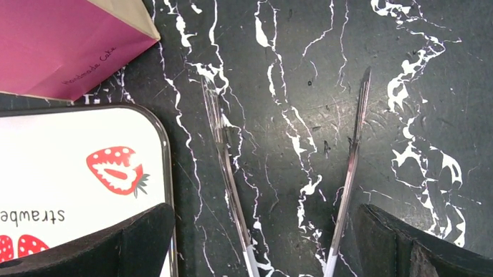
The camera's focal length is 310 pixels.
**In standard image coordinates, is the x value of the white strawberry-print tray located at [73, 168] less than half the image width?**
yes

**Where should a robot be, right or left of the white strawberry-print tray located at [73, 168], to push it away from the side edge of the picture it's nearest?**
left

